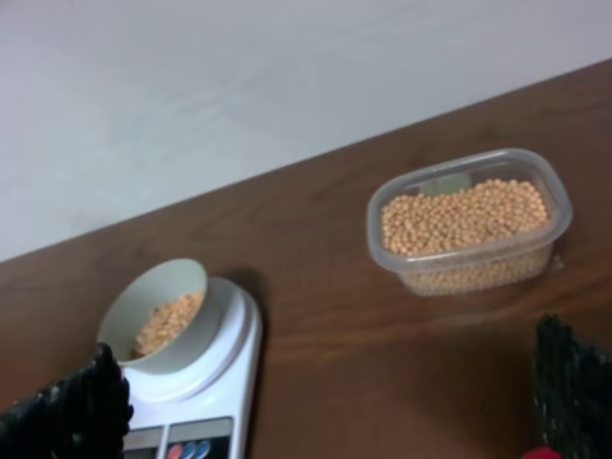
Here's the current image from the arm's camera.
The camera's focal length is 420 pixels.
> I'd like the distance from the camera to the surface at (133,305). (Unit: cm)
44.1 centimetres
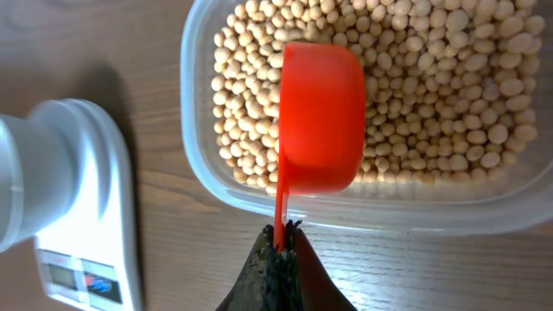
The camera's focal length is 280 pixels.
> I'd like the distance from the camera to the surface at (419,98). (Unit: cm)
12.4 centimetres
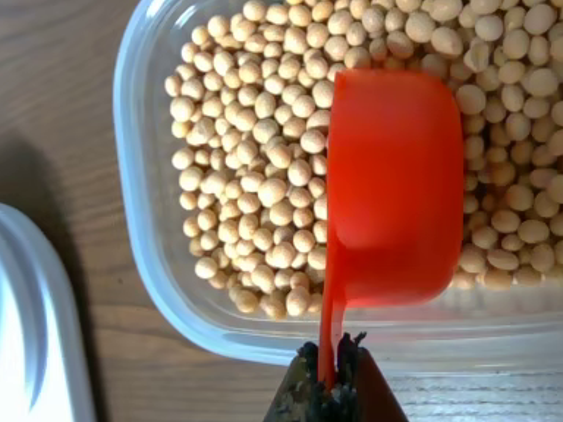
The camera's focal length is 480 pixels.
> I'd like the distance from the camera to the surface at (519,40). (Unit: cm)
11.5 centimetres
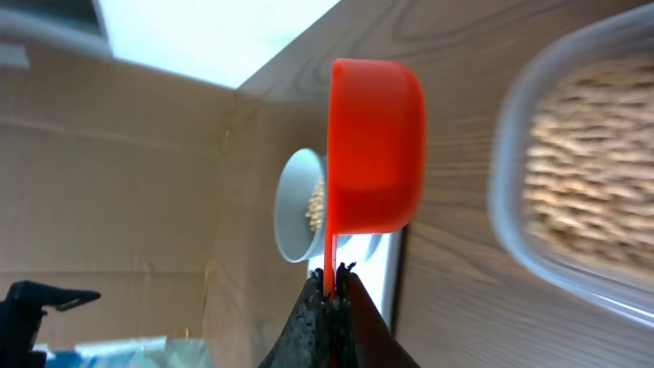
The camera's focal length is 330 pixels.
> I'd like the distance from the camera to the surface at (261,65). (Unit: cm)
84.5 centimetres
